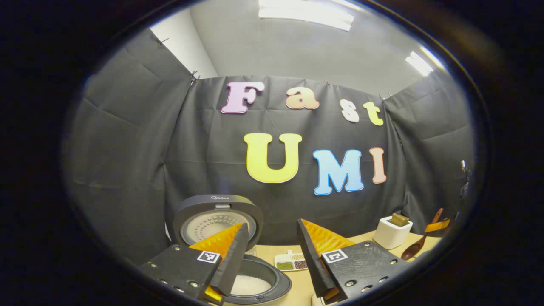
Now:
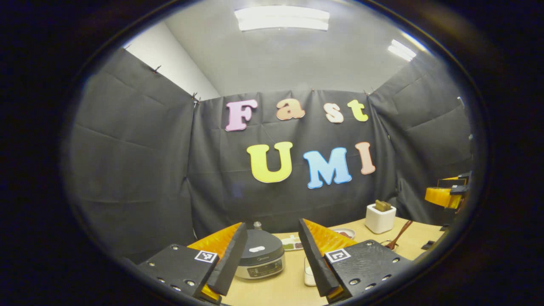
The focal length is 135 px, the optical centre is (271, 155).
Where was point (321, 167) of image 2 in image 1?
[332, 170]
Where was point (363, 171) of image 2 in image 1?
[374, 179]
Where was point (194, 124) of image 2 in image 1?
[185, 102]
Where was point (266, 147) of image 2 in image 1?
[269, 137]
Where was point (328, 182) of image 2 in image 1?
[338, 188]
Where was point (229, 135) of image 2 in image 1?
[225, 118]
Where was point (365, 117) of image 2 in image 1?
[380, 121]
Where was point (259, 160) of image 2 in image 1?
[258, 153]
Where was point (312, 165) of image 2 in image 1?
[322, 166]
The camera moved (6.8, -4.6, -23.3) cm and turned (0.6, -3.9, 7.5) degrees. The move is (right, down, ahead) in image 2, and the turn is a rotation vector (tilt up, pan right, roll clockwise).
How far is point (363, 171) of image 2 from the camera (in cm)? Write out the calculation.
In image 1: (374, 179)
Lens distortion: too large to triangulate
Depth ≈ 98.1 cm
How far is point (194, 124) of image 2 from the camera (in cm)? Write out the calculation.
In image 1: (185, 102)
Lens distortion: too large to triangulate
Depth ≈ 115.8 cm
